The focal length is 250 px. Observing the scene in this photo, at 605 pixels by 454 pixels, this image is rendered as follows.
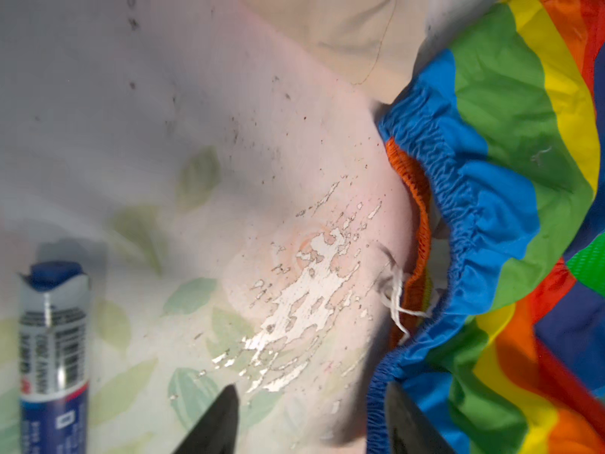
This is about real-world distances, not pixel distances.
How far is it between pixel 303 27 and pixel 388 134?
0.08 m

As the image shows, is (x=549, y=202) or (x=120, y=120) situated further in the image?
(x=549, y=202)

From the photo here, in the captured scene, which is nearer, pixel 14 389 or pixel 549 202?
pixel 14 389

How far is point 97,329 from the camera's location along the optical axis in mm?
110

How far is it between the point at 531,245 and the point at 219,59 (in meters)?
0.20

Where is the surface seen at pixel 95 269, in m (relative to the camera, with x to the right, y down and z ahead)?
(-0.085, 0.017, 0.107)

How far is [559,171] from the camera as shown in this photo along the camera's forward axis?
177mm

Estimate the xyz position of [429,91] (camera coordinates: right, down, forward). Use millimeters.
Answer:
(77, -76, 157)

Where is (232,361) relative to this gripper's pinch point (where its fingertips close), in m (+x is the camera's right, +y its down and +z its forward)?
(-0.044, 0.017, 0.057)

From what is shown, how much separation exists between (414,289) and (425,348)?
4.7 centimetres

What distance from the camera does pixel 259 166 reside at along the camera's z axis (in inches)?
5.36

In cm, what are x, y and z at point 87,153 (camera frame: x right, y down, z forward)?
(-8.0, -2.5, 10.0)

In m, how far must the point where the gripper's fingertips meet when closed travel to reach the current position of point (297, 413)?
0.12

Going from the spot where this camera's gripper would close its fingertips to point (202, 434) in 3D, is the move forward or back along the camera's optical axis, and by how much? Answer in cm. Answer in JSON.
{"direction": "back", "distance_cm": 2.3}

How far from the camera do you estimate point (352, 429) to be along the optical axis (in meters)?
0.23

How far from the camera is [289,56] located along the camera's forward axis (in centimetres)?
13.5

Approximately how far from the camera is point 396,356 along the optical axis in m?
0.18

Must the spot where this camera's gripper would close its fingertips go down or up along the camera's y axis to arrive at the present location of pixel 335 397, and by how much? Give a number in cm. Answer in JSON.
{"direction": "down", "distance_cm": 7.7}

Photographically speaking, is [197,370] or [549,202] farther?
[549,202]

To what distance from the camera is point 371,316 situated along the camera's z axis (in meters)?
0.21

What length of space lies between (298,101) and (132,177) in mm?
87

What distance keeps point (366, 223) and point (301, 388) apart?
124mm

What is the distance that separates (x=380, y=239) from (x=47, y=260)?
0.610 ft

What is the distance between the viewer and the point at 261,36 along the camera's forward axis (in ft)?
0.41

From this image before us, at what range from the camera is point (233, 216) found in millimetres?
134

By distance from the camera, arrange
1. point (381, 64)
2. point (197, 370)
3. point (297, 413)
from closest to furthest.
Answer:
point (197, 370)
point (381, 64)
point (297, 413)

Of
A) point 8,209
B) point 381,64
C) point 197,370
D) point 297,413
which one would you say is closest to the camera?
point 8,209
